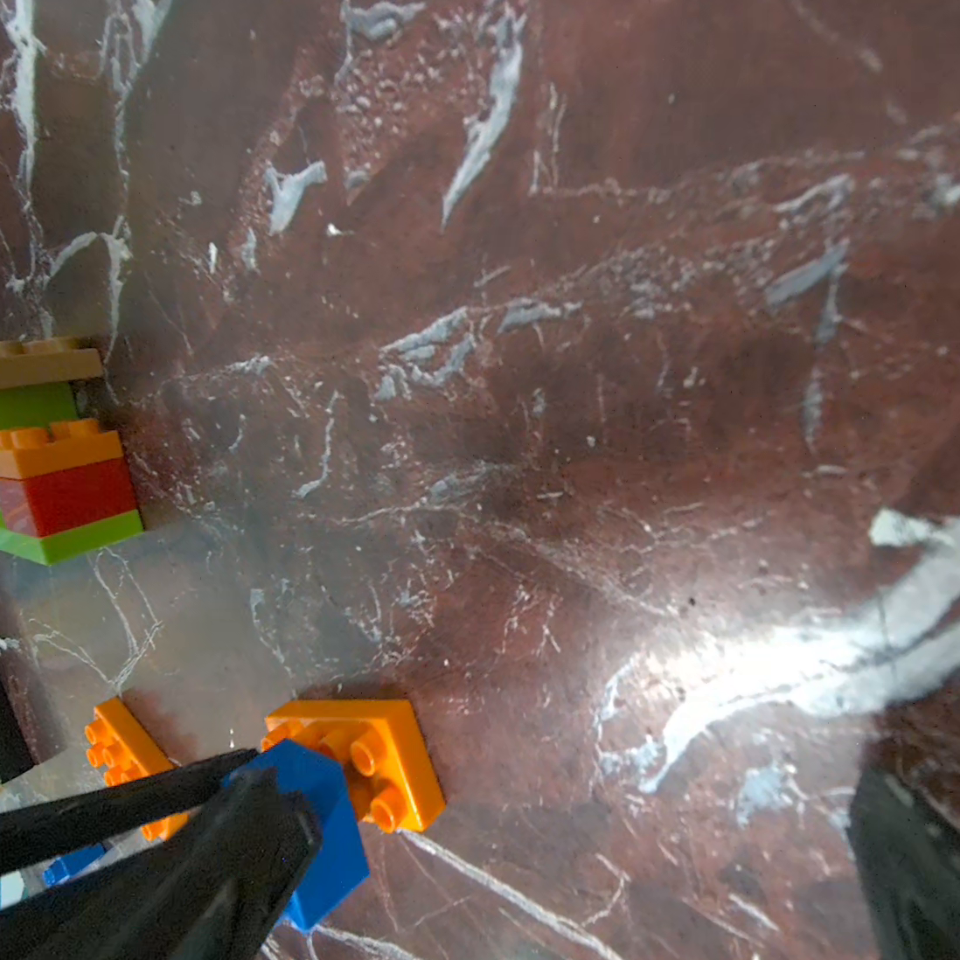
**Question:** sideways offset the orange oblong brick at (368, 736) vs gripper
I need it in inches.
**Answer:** 2.2 inches left.

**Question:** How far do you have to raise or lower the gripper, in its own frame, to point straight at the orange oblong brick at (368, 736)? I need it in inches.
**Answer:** 2.0 inches down.

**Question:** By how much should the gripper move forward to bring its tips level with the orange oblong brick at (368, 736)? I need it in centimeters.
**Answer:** About 5.3 centimeters.

